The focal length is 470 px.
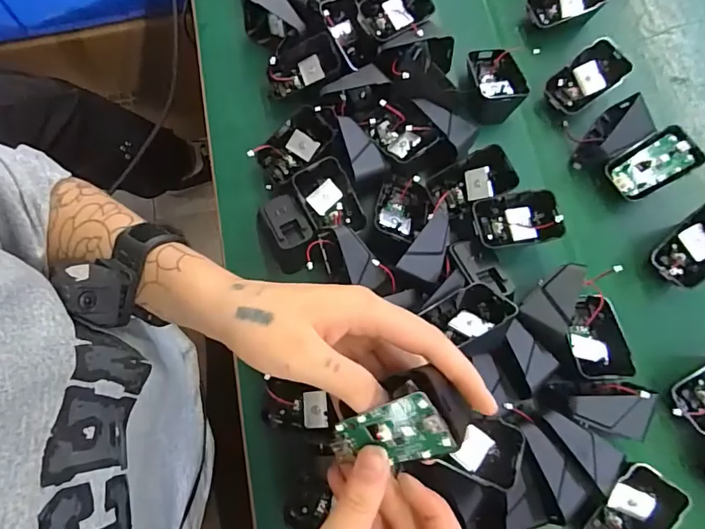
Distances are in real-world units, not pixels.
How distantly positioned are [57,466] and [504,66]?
0.460 meters

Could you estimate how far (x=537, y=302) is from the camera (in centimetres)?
38.2

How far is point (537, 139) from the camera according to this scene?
1.563ft

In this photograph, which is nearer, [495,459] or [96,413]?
[96,413]

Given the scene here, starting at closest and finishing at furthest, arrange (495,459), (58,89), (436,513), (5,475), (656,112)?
(5,475) → (436,513) → (495,459) → (656,112) → (58,89)

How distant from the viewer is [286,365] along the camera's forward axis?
0.753ft

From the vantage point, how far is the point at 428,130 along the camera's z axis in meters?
0.420

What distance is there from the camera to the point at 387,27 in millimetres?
455

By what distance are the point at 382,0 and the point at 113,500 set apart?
0.457m

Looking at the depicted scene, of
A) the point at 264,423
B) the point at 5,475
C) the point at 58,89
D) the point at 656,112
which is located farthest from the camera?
the point at 58,89

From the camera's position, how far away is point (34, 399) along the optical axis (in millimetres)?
201

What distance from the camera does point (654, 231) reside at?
1.528ft

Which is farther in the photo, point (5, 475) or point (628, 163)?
point (628, 163)

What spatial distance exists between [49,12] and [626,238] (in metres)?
0.956

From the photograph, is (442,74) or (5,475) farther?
(442,74)

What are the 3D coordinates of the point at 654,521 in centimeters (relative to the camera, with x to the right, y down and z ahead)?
(21.6, 18.5, 35.7)

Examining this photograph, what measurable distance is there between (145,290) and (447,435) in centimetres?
20.0

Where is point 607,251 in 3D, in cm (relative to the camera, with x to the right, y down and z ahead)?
(23.9, -1.2, 46.4)

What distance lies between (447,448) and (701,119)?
1.465 feet

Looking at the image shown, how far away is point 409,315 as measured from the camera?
245 mm

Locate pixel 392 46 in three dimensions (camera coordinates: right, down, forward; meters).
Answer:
(0.035, -0.200, 0.435)

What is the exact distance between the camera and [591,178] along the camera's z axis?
45.8 cm
